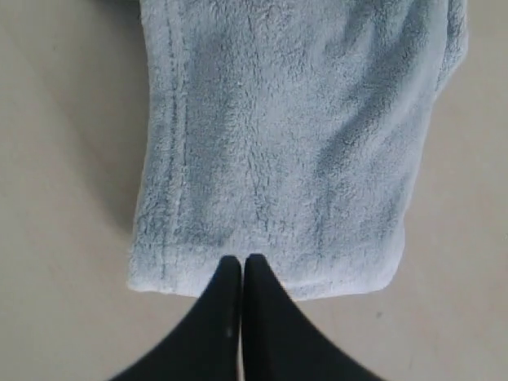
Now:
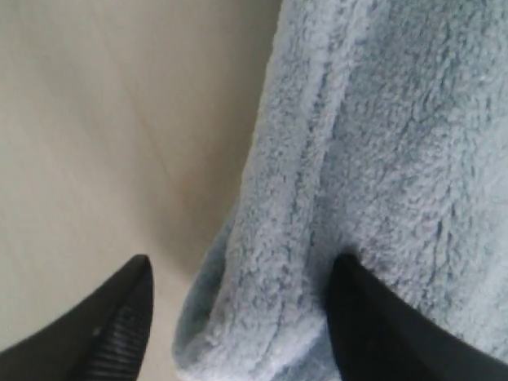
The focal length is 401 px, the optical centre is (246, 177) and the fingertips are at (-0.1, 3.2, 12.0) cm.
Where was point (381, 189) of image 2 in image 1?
[215, 150]
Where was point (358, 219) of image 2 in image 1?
[209, 171]
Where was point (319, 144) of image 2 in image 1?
[179, 139]
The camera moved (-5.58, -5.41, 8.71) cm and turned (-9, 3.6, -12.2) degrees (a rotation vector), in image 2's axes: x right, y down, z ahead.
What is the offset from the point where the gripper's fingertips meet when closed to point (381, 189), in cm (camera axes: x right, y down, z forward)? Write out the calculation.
Same point in image 1: (215, 150)
Lens distortion: small
With the camera's turn undone = (215, 150) rotated by (9, -3.6, 12.2) degrees = (202, 77)
Disparity in x = 202 - 381 = -179 px
Pixels from centre = 202 - 246 = -44 px
Depth = (focal length × move right - pixels from centre × move ahead) / disparity = (401 × (-5.58) - (-44) × 8.71) / (-179) = (-2237.58 - (-383.24)) / (-179) = -1854.34 / (-179) = 10.4 cm
Right of the camera = (x - centre x) × depth / focal length = (381 - 246) × 10.4 / 401 = 3.5 cm
Down from the camera = (y - centre y) × depth / focal length = (189 - 177) × 10.4 / 401 = 0.3 cm
Offset = (right, down, depth) - fingertips = (3.5, 0.3, 10.4) - (-0.1, 3.2, 12.0) = (3.6, -2.9, -1.6) cm
Between the fingers? no
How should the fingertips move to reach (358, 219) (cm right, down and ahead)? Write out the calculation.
Same point in image 1: (209, 171)
Lens distortion: small
With the camera's turn undone = (209, 171) rotated by (9, -3.6, 12.2) degrees = (192, 97)
Disparity in x = 192 - 358 = -166 px
Pixels from centre = 192 - 246 = -54 px
Depth = (focal length × move right - pixels from centre × move ahead) / disparity = (401 × (-5.58) - (-54) × 8.71) / (-166) = (-2237.58 - (-470.34)) / (-166) = -1767.24 / (-166) = 10.6 cm
Right of the camera = (x - centre x) × depth / focal length = (358 - 246) × 10.6 / 401 = 3.0 cm
Down from the camera = (y - centre y) × depth / focal length = (219 - 177) × 10.6 / 401 = 1.1 cm
Offset = (right, down, depth) - fingertips = (3.0, 1.1, 10.6) - (-0.1, 3.2, 12.0) = (3.1, -2.1, -1.4) cm
Between the fingers? no
